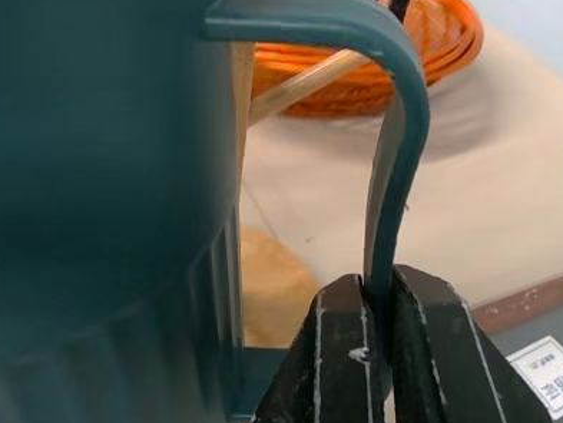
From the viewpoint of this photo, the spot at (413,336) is 7.2 centimetres away.
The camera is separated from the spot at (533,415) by 6.0 centimetres.
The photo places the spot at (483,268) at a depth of 33.8 centimetres.
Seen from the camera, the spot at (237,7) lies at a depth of 7.1 centimetres.
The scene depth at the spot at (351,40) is 7.1 centimetres.
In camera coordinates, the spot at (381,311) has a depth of 8.8 centimetres.
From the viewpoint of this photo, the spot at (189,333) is 8.7 centimetres away.
